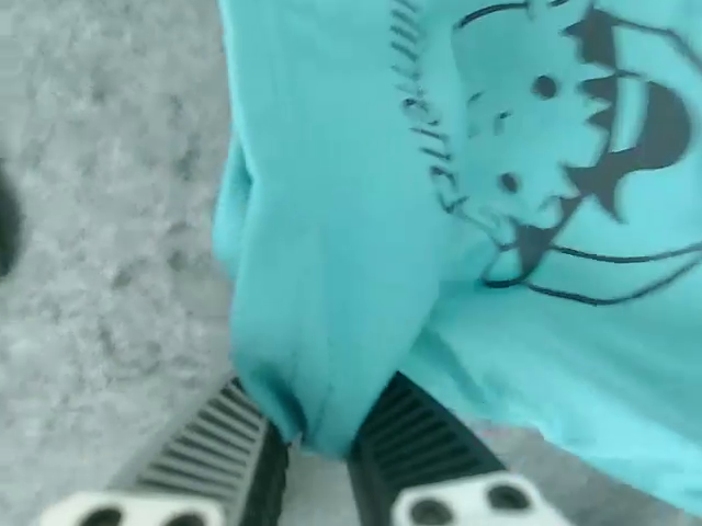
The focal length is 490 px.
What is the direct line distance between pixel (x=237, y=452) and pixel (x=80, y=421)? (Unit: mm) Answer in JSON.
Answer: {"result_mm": 179}
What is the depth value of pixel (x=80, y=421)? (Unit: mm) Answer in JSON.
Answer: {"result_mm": 228}
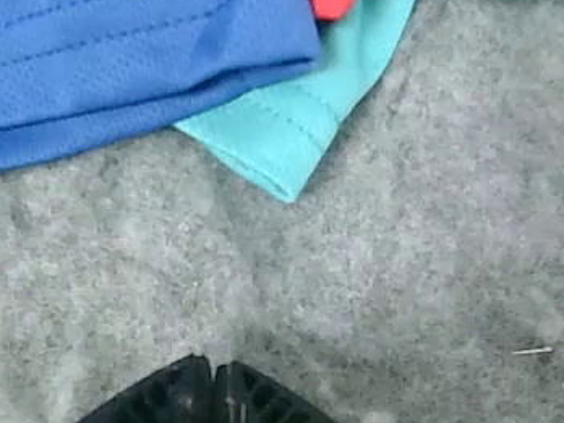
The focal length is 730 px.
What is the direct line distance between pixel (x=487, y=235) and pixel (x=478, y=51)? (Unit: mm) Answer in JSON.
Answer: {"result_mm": 40}
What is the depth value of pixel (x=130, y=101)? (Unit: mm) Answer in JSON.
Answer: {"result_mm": 146}
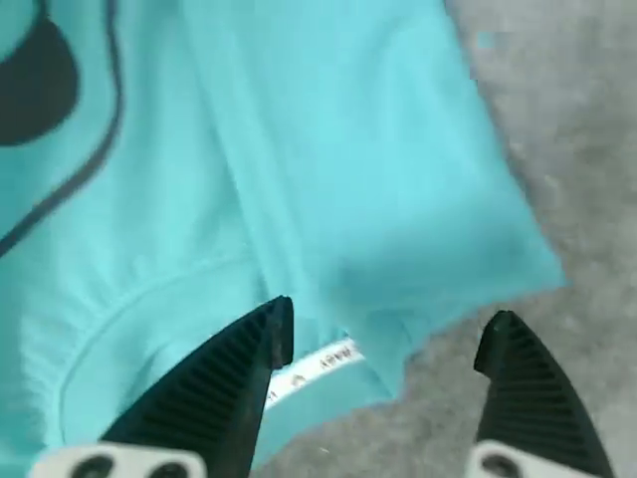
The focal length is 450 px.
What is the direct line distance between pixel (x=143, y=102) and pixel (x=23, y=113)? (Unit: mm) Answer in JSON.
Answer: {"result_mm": 35}
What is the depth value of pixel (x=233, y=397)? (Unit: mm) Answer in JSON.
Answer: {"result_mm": 93}
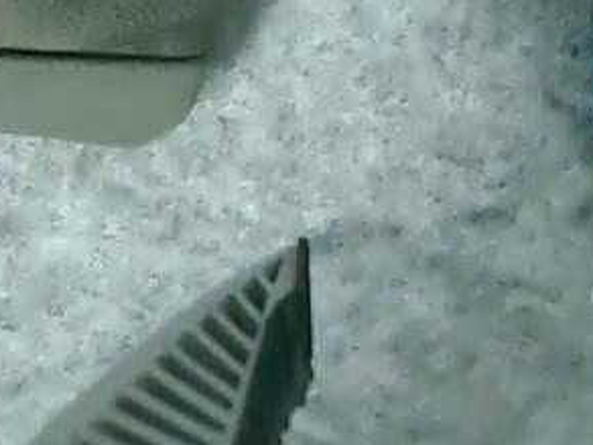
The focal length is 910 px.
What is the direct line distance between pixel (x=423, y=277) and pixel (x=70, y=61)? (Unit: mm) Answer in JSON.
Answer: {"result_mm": 87}
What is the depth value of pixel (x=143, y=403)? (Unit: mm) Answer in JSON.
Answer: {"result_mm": 99}
